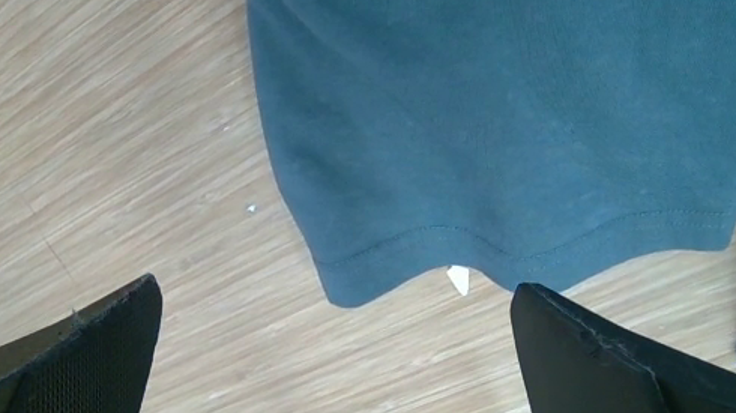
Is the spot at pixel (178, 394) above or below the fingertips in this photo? below
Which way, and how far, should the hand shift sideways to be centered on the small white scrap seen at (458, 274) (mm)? right: 51 mm
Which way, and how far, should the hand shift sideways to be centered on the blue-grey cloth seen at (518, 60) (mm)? right: 58 mm
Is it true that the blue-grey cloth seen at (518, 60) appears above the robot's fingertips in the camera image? yes
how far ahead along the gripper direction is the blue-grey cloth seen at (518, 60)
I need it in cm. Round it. about 8 cm
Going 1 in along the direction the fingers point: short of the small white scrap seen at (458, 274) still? yes
